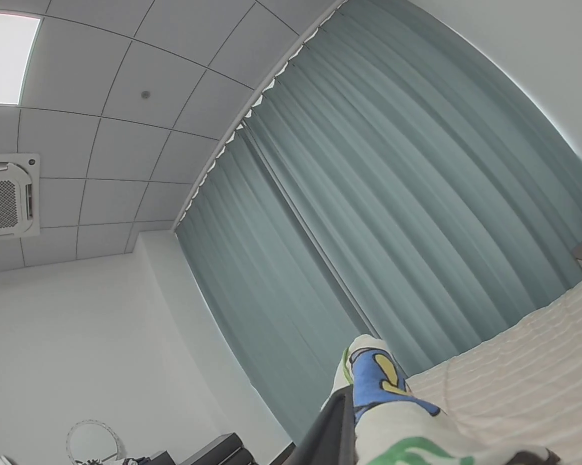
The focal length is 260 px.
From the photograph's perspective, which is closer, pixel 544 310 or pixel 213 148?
pixel 544 310

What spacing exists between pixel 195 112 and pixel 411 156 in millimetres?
1794

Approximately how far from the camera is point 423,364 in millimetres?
1409

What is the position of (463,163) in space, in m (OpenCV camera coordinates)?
(0.968, -0.423, 1.247)

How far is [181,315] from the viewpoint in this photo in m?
2.638

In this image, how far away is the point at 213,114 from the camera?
7.360ft

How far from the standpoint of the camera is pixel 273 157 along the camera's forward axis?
2.159 m

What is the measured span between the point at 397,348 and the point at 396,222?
0.851 m

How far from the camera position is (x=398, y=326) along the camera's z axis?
152.3 centimetres

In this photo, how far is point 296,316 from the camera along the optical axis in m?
2.077

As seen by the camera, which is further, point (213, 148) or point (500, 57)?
point (213, 148)

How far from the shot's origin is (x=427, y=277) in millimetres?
1400

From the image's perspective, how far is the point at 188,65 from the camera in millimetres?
1736

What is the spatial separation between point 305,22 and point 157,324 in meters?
3.297

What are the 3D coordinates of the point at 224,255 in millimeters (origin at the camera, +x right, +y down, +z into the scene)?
(-680, 227, 2642)

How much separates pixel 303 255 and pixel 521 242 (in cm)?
148.8

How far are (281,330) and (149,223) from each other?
198.1 centimetres

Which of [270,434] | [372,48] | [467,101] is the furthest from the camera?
[270,434]

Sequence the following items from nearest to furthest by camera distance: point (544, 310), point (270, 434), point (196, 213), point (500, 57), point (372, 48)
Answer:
point (544, 310) < point (500, 57) < point (372, 48) < point (270, 434) < point (196, 213)

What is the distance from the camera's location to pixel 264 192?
223.5 cm

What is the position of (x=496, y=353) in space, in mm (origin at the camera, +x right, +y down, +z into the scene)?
(843, 509, 786)

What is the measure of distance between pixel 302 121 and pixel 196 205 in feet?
5.301

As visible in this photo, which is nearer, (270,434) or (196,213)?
(270,434)
